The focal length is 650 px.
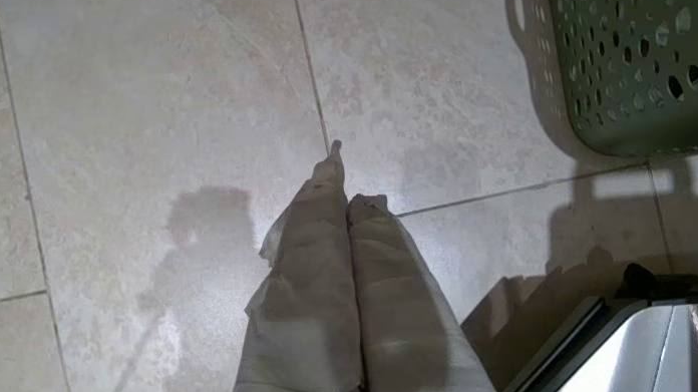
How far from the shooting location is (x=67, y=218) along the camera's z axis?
65.3cm

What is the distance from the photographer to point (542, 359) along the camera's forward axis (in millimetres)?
465

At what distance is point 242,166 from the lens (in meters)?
0.671

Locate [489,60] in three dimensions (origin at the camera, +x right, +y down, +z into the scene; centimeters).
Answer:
(14.2, -13.9, 69.8)

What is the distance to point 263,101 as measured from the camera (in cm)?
67.8

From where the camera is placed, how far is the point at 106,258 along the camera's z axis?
65.2 cm

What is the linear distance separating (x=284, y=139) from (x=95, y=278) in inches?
9.62

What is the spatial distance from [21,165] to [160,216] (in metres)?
0.158

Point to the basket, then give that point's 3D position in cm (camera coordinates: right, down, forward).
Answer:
(625, 23), at (20.5, -12.9, 51.7)

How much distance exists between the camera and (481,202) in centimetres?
68.4

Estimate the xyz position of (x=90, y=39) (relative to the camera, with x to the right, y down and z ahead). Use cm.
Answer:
(-27.4, -16.6, 67.1)

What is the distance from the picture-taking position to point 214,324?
2.147 feet

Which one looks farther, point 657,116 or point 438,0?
point 438,0

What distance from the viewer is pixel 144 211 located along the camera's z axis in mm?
659

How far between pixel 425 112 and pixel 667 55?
0.262 metres

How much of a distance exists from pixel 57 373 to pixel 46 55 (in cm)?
33.6

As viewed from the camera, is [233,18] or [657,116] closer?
[657,116]
